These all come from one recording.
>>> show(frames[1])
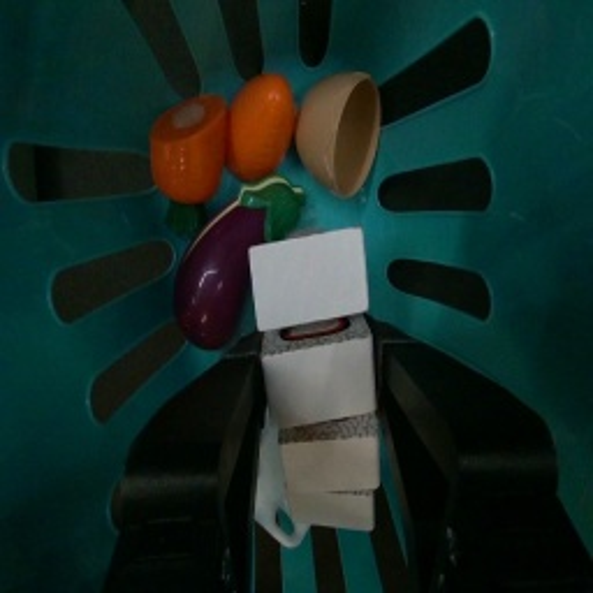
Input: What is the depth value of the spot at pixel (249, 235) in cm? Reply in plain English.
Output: About 16.4 cm.
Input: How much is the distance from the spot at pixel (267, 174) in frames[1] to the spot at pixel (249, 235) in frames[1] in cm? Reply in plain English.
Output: 2.4 cm
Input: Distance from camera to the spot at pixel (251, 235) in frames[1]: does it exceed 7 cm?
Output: Yes.
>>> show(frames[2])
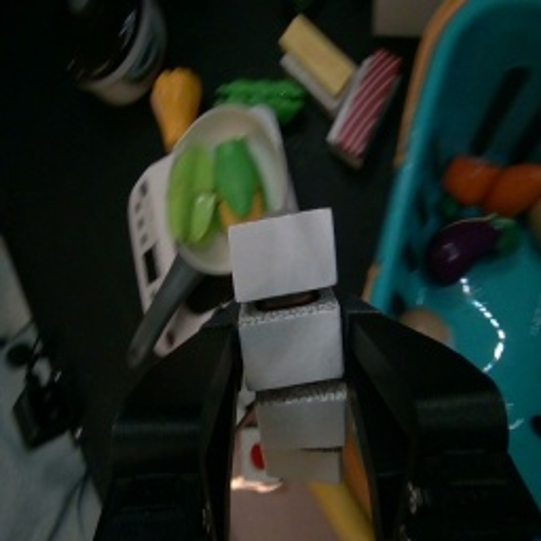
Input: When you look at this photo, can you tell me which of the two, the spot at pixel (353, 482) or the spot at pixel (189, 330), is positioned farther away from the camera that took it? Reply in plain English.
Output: The spot at pixel (189, 330) is further away.
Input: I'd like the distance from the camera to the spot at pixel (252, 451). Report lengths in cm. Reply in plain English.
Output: 33.1 cm, roughly.
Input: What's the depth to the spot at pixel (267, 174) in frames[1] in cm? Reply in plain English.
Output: 16.9 cm, roughly.
